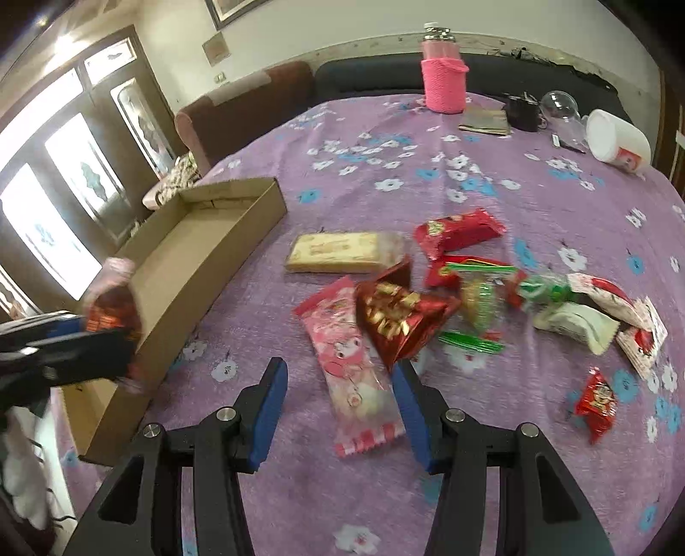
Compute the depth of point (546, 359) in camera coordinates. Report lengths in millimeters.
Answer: 113 millimeters
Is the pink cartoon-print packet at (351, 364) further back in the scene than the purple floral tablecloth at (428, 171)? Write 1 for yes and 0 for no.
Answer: 0
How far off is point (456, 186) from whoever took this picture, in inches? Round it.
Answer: 8 inches
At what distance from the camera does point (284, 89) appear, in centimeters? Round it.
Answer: 122 centimeters
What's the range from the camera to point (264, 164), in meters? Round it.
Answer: 0.35 meters
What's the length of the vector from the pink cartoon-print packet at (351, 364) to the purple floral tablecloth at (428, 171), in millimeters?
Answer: 214 millimeters
